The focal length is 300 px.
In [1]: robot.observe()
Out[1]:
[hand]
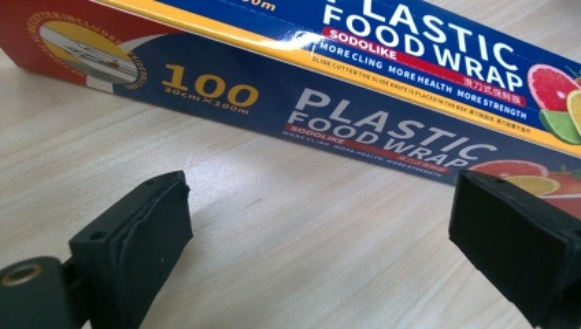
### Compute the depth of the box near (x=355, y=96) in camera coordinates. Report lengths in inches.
Measured from the camera, the box near (x=355, y=96) is 4.1in away.

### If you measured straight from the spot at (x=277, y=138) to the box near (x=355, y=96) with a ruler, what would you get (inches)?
The distance of the spot at (x=277, y=138) from the box near (x=355, y=96) is about 1.8in.

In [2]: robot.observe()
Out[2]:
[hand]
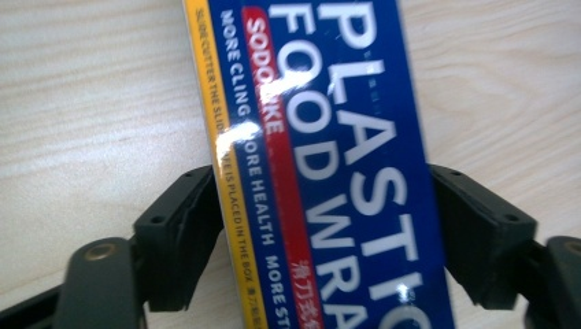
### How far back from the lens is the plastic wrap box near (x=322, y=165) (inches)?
The camera sees the plastic wrap box near (x=322, y=165) at a depth of 3.3in.

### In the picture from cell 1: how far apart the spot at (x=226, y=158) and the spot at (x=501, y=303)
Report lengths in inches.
The spot at (x=226, y=158) and the spot at (x=501, y=303) are 5.9in apart.

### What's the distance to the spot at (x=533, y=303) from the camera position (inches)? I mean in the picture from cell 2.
The spot at (x=533, y=303) sits 2.5in from the camera.

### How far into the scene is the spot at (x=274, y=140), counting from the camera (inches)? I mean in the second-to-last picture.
The spot at (x=274, y=140) has a depth from the camera of 5.4in.

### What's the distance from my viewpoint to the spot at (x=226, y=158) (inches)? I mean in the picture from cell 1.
The camera's distance to the spot at (x=226, y=158) comes out to 5.0in.

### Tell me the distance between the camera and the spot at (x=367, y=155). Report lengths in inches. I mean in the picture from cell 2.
Seen from the camera, the spot at (x=367, y=155) lies at a depth of 3.4in.

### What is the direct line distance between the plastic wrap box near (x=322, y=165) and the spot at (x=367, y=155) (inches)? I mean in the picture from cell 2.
distance from the plastic wrap box near (x=322, y=165) to the spot at (x=367, y=155) is roughly 0.5in

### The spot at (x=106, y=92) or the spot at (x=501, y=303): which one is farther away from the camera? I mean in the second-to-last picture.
Between the spot at (x=106, y=92) and the spot at (x=501, y=303), the more distant from the lens is the spot at (x=501, y=303).

